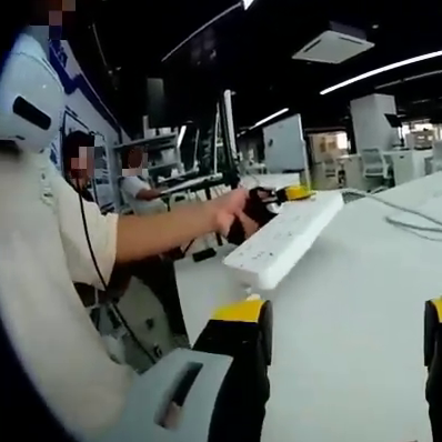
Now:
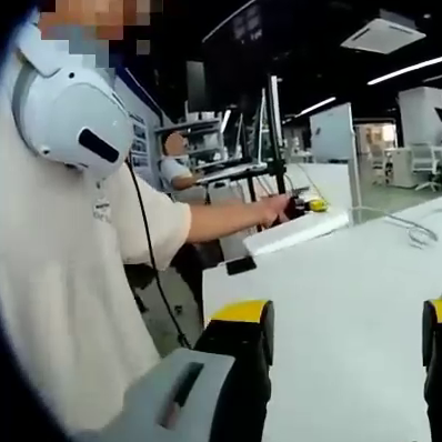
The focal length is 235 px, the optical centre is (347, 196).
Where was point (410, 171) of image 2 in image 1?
[362, 177]
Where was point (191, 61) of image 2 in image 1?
[151, 78]
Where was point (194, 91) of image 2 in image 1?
[153, 108]
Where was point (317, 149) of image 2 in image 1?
[270, 160]
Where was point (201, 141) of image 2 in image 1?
[159, 157]
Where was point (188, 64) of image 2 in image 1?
[148, 81]
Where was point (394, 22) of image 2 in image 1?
[345, 33]
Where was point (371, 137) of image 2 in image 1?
[325, 146]
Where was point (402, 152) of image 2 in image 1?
[354, 159]
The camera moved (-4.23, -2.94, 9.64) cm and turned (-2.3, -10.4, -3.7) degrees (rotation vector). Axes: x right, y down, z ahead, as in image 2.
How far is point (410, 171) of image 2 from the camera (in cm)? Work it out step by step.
Match in image 1: (362, 177)
Lens distortion: small
Corrected for the turn = (362, 177) rotated by (2.3, 10.4, 3.7) degrees = (408, 169)
Shift in x = 408 - 410 = -2 px, too small to triangulate
Estimated depth ≈ 410.1 cm
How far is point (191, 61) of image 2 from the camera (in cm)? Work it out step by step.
Match in image 1: (151, 78)
Lens distortion: too large to triangulate
Estimated depth ≈ 99.9 cm
